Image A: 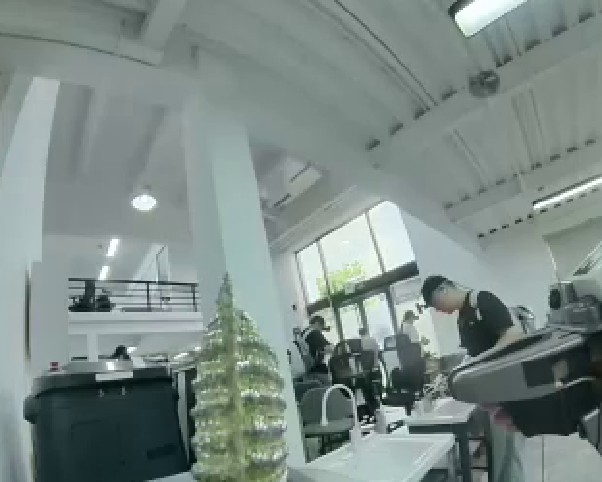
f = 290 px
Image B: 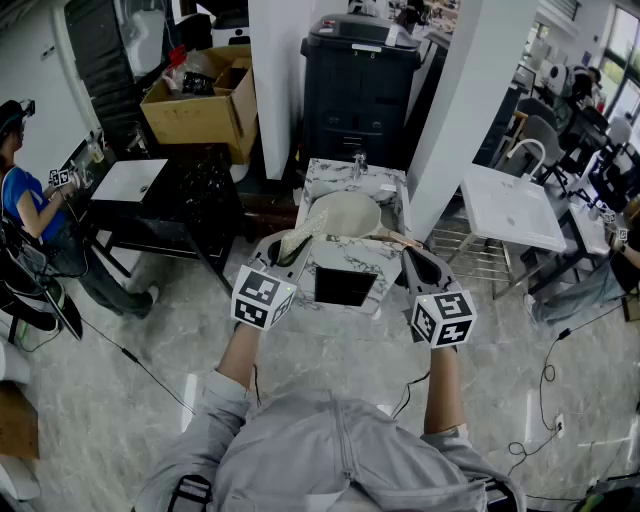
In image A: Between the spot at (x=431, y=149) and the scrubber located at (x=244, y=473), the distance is 334 cm.
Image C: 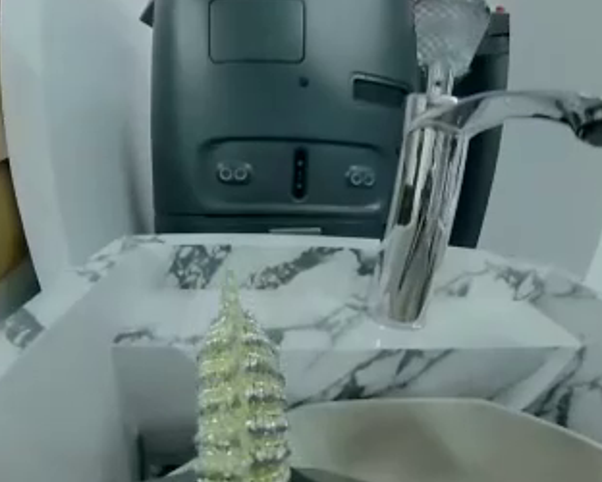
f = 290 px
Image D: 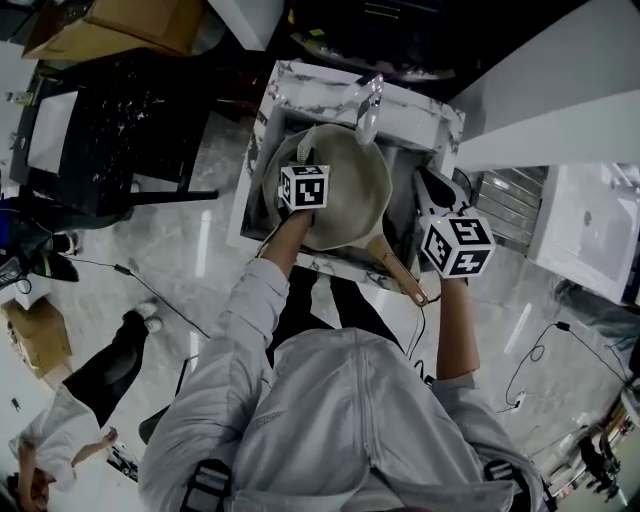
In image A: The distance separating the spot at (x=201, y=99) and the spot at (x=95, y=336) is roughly 589 cm.
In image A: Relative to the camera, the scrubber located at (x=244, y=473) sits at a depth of 6 cm.
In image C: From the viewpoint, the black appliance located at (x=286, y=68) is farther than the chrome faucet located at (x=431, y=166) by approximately 33 cm.
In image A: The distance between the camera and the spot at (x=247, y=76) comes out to 183 cm.
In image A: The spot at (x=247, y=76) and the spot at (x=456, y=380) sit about 205 cm from each other.
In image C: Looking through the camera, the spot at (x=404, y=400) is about 17 cm away.
